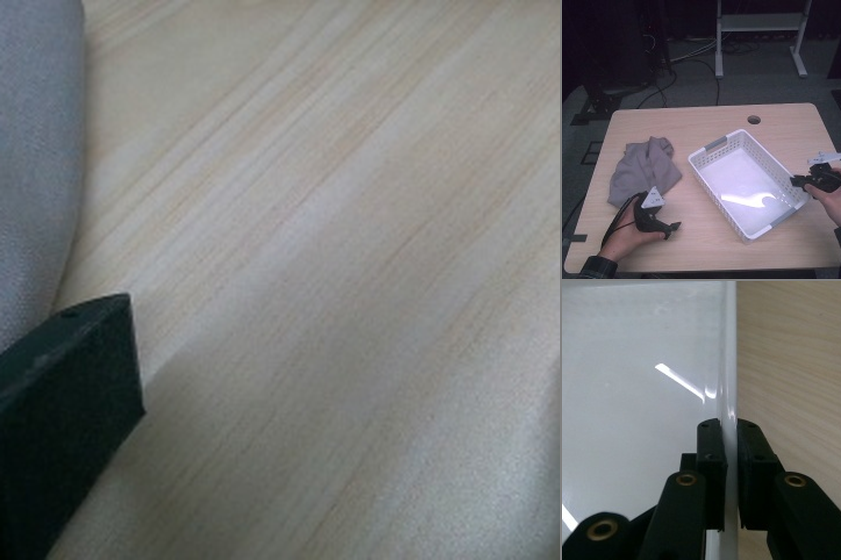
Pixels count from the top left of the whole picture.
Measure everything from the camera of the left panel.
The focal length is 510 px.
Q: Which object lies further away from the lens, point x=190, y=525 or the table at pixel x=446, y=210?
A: the table at pixel x=446, y=210
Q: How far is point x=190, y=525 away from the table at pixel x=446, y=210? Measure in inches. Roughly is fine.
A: 3 in
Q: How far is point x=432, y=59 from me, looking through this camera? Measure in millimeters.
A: 137 mm
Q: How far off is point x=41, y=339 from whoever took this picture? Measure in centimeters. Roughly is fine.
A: 7 cm
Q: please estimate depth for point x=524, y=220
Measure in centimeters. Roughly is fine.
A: 11 cm
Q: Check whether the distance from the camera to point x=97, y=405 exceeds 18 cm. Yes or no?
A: no
